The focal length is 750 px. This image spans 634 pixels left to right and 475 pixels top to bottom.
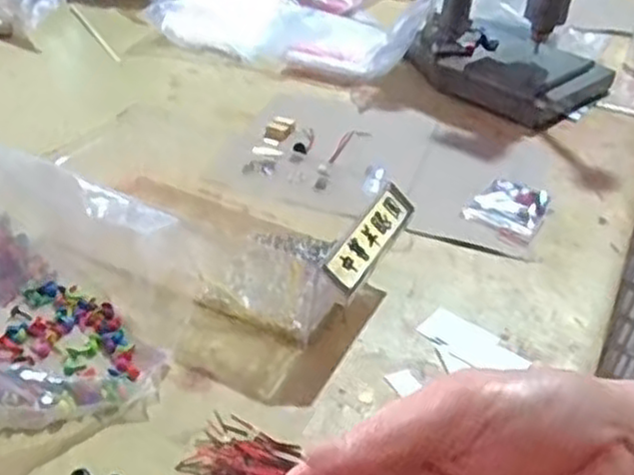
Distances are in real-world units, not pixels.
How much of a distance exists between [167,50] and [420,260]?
1.496 feet

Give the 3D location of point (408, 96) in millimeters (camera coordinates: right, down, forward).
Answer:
(101, -155, 824)

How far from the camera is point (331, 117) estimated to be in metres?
0.760

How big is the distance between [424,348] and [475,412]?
9.56 inches

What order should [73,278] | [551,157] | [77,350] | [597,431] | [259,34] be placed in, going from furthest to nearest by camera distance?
[259,34] > [551,157] > [73,278] > [77,350] > [597,431]

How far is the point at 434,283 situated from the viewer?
54.9 cm

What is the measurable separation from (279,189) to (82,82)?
30.9 cm

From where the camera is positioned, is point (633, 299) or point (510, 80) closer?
point (510, 80)

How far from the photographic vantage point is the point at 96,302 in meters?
0.489

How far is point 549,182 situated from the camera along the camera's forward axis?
697 mm

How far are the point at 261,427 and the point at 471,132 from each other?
0.436 meters

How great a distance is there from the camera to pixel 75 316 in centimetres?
47.6

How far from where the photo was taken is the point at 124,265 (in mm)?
514

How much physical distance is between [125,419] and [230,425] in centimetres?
6.0

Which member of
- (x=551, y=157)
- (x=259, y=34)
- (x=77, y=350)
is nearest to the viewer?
(x=77, y=350)

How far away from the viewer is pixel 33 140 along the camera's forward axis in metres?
0.725

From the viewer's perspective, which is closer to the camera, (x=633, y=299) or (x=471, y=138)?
(x=471, y=138)

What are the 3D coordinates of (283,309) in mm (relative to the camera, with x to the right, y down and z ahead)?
(-22, 47, 487)

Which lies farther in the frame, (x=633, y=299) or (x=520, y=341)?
(x=633, y=299)

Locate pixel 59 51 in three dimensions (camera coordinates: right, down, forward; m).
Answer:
(-0.301, -0.217, 0.862)

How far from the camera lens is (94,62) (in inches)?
32.97

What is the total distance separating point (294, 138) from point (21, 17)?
1.369 ft

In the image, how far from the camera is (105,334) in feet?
1.519
